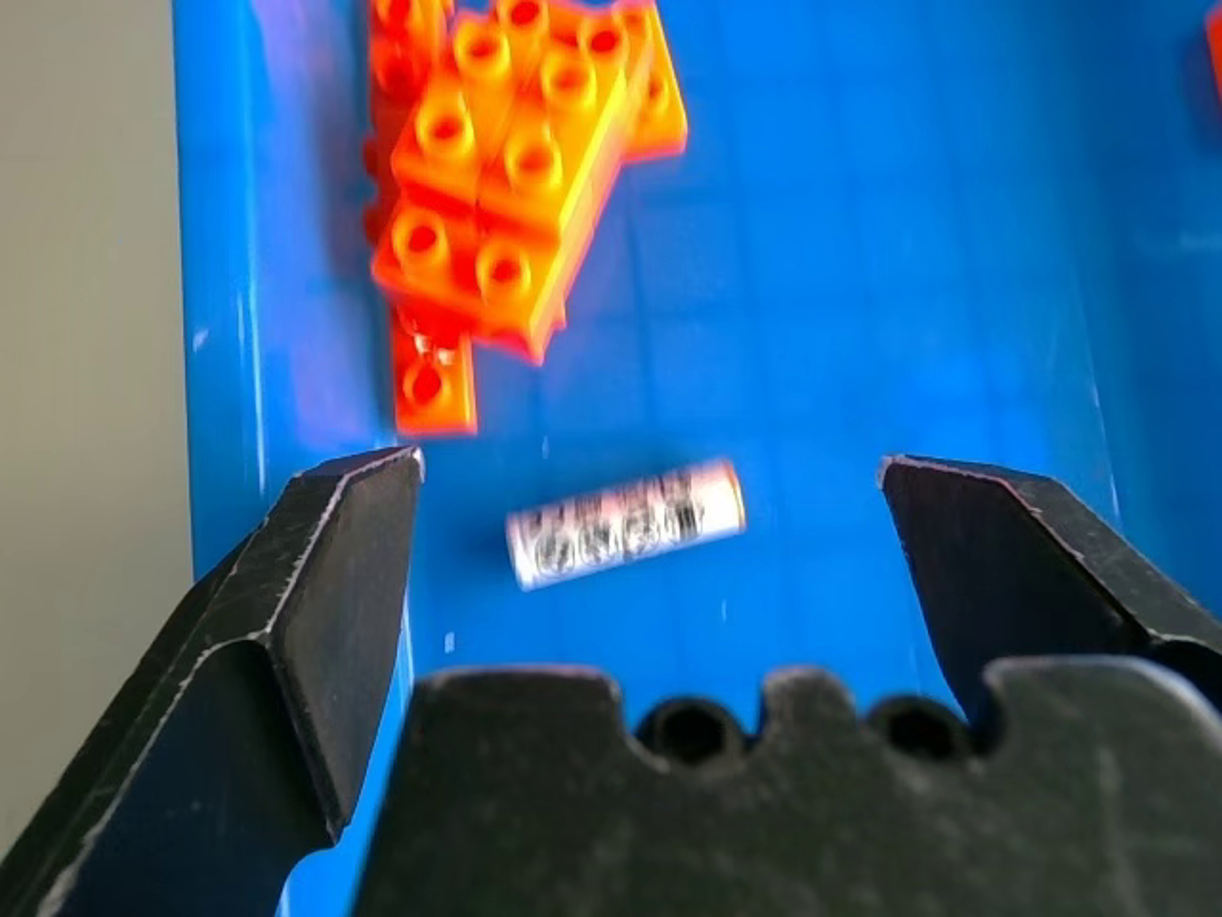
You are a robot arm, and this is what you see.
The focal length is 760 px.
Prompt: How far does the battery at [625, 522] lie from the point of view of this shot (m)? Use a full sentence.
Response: From the lens, the battery at [625, 522] is about 0.145 m away.

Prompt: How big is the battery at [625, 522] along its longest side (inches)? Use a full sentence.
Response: At its longest, the battery at [625, 522] measures roughly 1.8 in.

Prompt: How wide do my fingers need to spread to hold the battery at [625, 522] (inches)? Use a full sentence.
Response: The real-world width of the battery at [625, 522] is close to 0.6 in.

